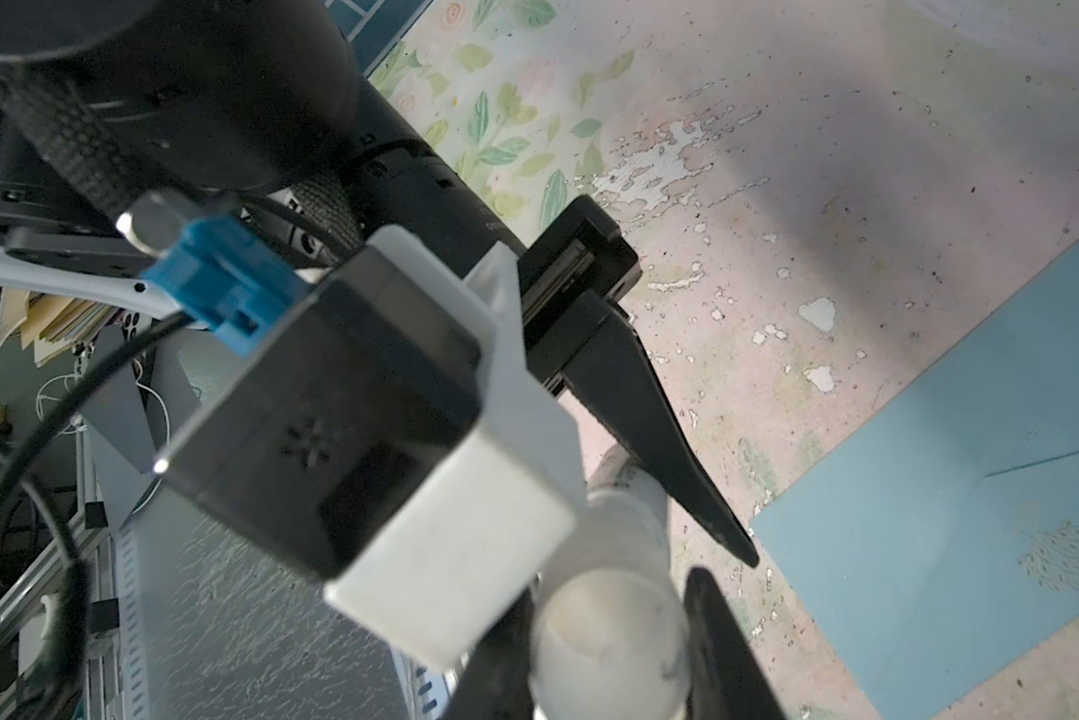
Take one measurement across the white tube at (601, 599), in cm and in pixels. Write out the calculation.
Physical size ~ 2.1 cm
Edge pixels: (536, 599), (681, 599)
Size in pixels = 681 - 536 = 145 px
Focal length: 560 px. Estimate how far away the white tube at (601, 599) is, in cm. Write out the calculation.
Depth = focal length * physical size / size in pixels = 560 * 2.1 / 145 = 8.1 cm
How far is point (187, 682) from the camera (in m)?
0.54
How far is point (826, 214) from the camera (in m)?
0.34
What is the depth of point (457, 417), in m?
0.07
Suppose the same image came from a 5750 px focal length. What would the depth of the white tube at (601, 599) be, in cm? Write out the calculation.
Depth = focal length * physical size / size in pixels = 5750 * 2.1 / 145 = 83.3 cm
